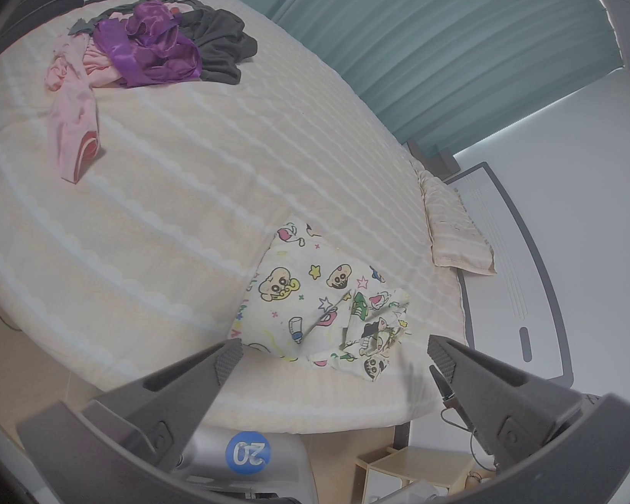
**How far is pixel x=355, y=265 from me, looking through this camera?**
Around 33.1 cm

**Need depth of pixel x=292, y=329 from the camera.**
Around 23.5 cm

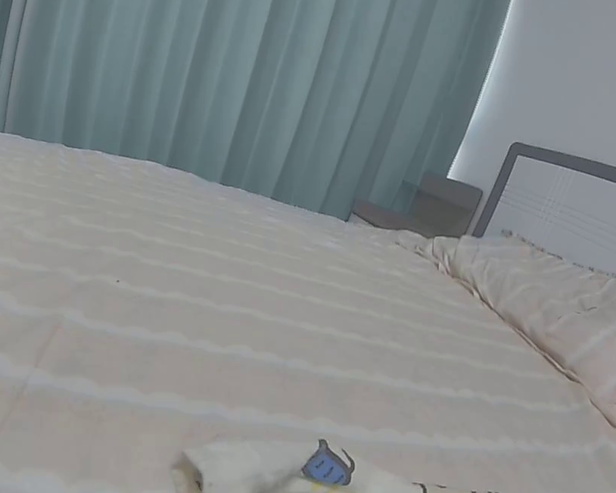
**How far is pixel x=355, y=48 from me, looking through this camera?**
Around 141.0 cm

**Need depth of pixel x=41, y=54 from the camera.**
Around 105.3 cm

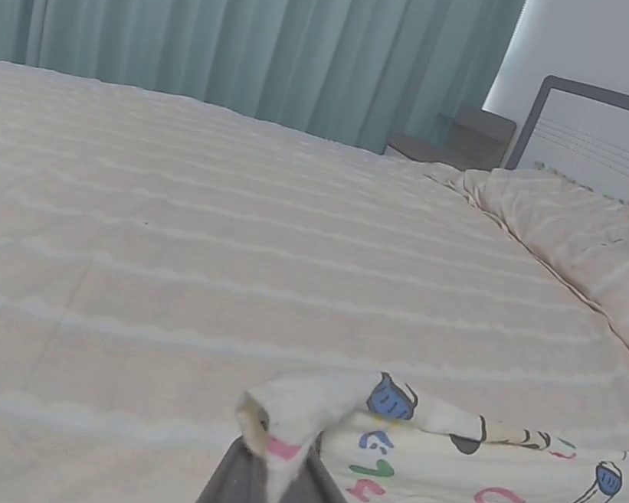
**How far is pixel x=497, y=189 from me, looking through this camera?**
Around 94.6 cm

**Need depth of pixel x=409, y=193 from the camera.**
Around 87.6 cm

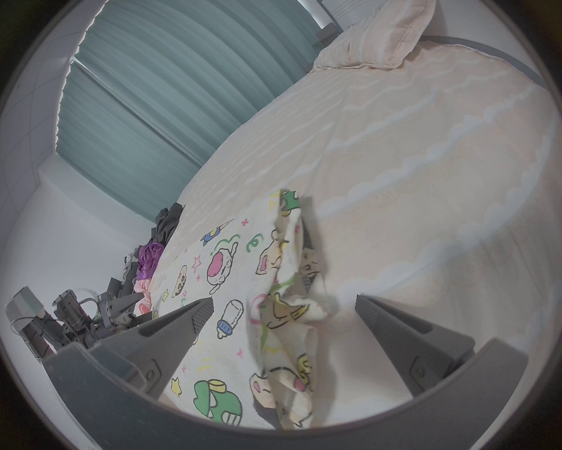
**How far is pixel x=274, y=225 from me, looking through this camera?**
Around 12.7 cm

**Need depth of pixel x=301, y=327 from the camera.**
Around 8.7 cm

